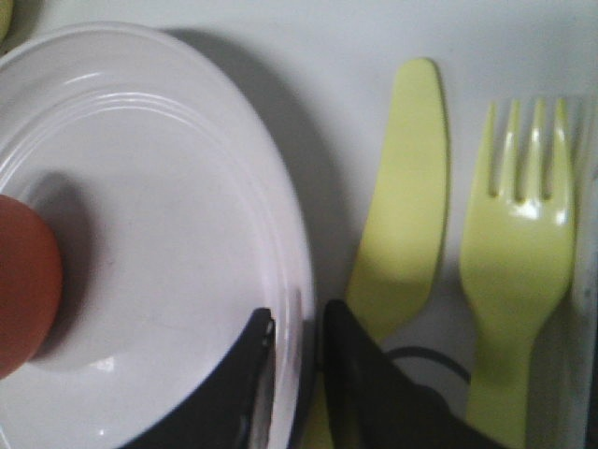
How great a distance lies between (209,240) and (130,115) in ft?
0.187

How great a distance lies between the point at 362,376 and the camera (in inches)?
3.13

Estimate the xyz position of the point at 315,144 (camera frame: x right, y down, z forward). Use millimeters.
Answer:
(6, -22, 148)

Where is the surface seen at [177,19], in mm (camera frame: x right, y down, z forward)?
(-45, -75, 178)

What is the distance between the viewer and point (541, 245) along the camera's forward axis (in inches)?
4.40

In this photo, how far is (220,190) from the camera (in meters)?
0.152

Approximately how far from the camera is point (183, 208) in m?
0.158

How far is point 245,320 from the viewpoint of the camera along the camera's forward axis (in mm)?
144

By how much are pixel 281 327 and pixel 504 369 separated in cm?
5.7

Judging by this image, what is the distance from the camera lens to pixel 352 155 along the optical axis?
141 mm

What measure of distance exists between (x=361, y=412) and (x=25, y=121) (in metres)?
0.177

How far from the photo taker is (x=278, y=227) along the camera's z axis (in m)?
0.136

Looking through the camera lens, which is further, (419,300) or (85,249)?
(85,249)

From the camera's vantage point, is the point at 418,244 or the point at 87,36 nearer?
the point at 418,244

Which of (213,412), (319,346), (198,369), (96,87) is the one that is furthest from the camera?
(96,87)

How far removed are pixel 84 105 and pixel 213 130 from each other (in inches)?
2.36

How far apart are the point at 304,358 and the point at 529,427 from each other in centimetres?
5.5

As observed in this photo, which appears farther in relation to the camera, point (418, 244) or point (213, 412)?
point (418, 244)

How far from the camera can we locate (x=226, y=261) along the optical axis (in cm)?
14.9

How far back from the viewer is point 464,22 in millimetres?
133

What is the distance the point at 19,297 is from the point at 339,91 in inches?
4.91

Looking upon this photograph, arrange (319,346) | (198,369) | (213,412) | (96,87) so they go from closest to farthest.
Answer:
(213,412)
(319,346)
(198,369)
(96,87)

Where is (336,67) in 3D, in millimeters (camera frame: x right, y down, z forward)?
(13, -47, 148)
